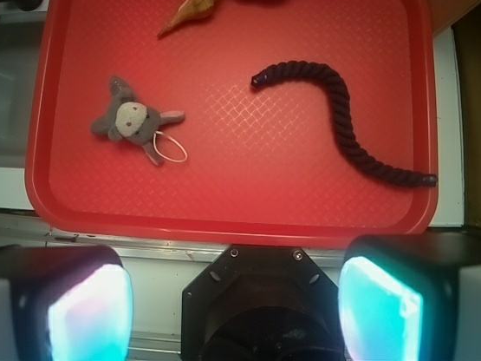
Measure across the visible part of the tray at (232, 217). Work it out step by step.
Actual size ≈ 41.4 cm
Edge pixels: (36, 87), (434, 108)
Apparent size = √((434 − 36)² + (108 − 87)²) = 399 px
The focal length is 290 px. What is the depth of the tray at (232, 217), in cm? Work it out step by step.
Distance from the camera = focal length × actual size / apparent size = 290 × 41.4 / 399 = 30.1 cm
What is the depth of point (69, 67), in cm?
30.2
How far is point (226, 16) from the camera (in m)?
0.301
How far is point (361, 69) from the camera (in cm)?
29.5
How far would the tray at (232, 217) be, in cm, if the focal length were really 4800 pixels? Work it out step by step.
Distance from the camera = focal length × actual size / apparent size = 4800 × 41.4 / 399 = 498.0 cm
